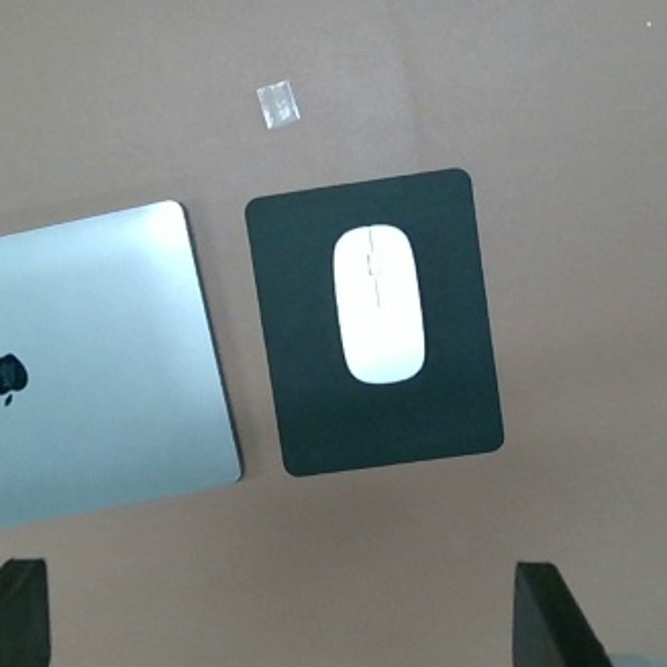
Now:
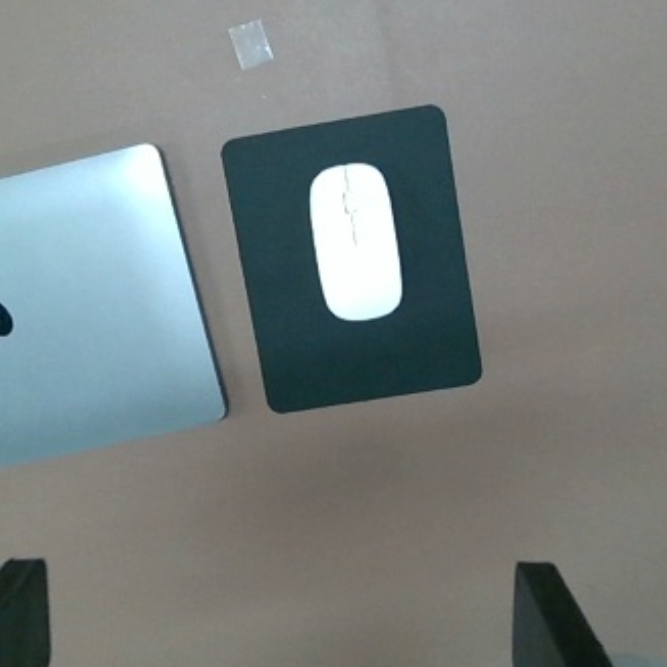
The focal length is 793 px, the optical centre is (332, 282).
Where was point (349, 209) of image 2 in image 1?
[373, 270]
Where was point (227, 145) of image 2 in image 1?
[251, 204]
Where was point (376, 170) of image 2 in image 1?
[400, 232]
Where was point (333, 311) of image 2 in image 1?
[354, 373]
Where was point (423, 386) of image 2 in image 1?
[443, 452]
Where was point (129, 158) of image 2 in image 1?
[152, 214]
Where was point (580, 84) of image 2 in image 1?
[606, 151]
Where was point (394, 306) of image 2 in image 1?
[416, 371]
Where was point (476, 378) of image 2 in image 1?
[498, 445]
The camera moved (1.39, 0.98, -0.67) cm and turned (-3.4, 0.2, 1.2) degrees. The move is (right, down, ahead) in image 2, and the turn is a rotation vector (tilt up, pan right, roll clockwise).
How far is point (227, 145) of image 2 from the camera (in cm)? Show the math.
In image 1: (251, 204)
Lens distortion: small
Without the rotation = (251, 204) rotated by (3.4, -0.2, -1.2) degrees = (245, 158)
Shift in x = 245 - 227 = 18 px
Pixels from centre = 245 - 332 = -87 px
Depth = (focal length * move right - pixels from centre * move ahead) / shift = (793 * 1.39 - (-87) * (-0.67)) / 18 = (1102.27 - 58.29) / 18 = 1043.98 / 18 = 58.0 cm
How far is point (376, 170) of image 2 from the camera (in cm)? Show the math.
In image 1: (400, 232)
Lens distortion: small
Without the rotation = (400, 232) rotated by (3.4, -0.2, -1.2) degrees = (396, 183)
Shift in x = 396 - 376 = 20 px
Pixels from centre = 396 - 332 = 64 px
Depth = (focal length * move right - pixels from centre * move ahead) / shift = (793 * 1.39 - 64 * (-0.67)) / 20 = (1102.27 - (-42.88)) / 20 = 1145.15 / 20 = 57.3 cm
